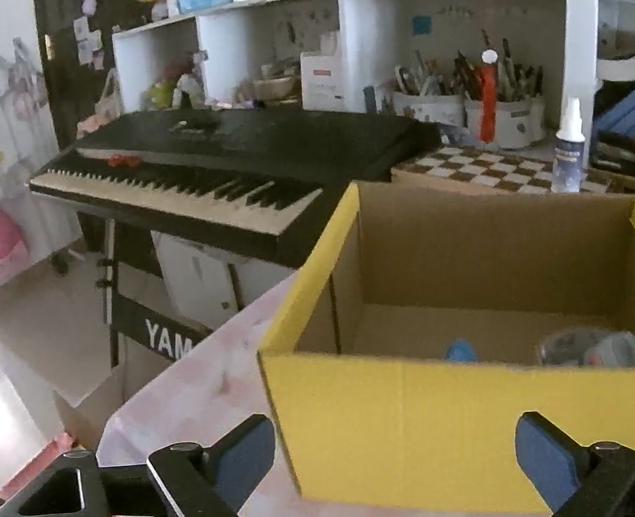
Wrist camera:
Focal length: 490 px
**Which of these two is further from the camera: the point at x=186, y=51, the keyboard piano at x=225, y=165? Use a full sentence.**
Of the point at x=186, y=51 and the keyboard piano at x=225, y=165, the more distant from the viewpoint is the point at x=186, y=51.

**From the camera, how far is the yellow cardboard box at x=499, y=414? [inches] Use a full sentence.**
In this image, the depth of the yellow cardboard box at x=499, y=414 is roughly 7.7 in.

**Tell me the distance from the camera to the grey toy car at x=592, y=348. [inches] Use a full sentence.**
The grey toy car at x=592, y=348 sits 10.8 in from the camera.

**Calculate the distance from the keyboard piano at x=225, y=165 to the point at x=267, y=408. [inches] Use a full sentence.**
The estimated distance from the point at x=267, y=408 to the keyboard piano at x=225, y=165 is 20.9 in.

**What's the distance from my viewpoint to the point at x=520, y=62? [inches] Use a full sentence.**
The range from the camera to the point at x=520, y=62 is 32.4 in.

